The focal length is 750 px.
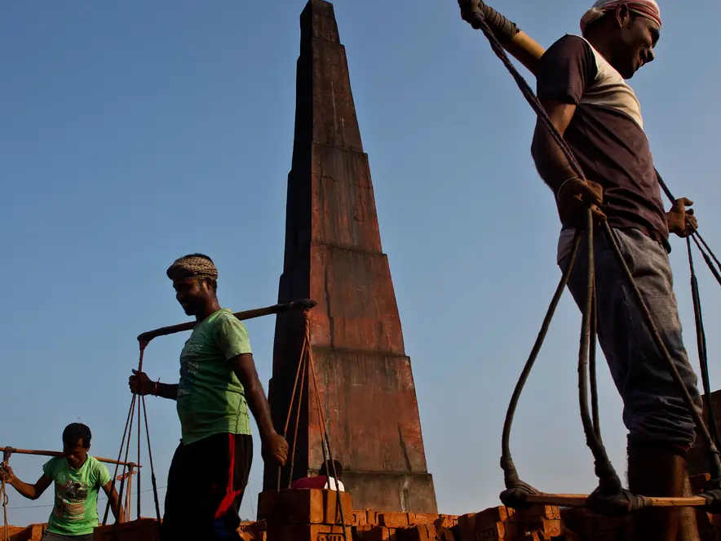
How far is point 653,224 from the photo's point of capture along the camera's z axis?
2578 millimetres

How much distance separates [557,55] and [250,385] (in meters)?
1.76

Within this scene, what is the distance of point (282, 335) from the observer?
9106 mm

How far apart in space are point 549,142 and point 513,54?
93 centimetres

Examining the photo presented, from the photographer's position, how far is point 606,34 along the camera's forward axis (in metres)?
2.96

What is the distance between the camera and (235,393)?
10.6 feet

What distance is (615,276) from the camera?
2.37 meters

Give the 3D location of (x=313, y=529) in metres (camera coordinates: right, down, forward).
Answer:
(-0.23, 1.29, 3.73)

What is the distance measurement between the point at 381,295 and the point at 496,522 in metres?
3.80

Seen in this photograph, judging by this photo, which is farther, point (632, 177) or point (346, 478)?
point (346, 478)

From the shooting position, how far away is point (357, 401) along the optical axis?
850 centimetres

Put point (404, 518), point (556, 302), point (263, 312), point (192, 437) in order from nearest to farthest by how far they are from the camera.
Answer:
1. point (556, 302)
2. point (192, 437)
3. point (263, 312)
4. point (404, 518)

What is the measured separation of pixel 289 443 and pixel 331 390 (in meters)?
0.76

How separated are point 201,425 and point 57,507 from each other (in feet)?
9.52

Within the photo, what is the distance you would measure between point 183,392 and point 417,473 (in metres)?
5.70

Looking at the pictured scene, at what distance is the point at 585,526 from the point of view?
20.0ft

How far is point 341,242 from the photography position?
9307 millimetres

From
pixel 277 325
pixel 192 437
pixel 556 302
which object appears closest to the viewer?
pixel 556 302

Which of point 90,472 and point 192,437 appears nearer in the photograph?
point 192,437

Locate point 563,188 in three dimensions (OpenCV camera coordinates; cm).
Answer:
(61, -25, 230)

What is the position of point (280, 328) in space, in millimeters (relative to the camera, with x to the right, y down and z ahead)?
(-981, 713, 9199)

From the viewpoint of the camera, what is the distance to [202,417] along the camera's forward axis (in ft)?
10.4

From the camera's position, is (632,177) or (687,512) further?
(632,177)
